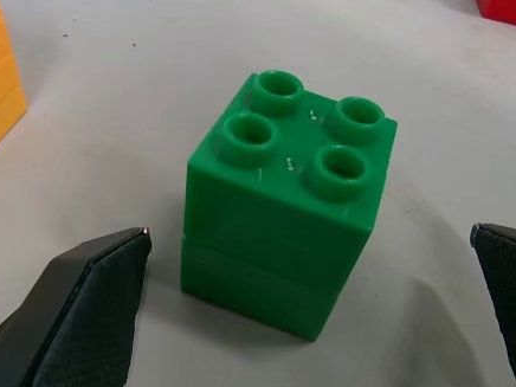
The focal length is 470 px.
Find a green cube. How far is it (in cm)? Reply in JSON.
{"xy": [289, 200], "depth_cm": 7.6}
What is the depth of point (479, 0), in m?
0.237
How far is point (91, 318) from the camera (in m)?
0.068
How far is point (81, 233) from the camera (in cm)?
10.9
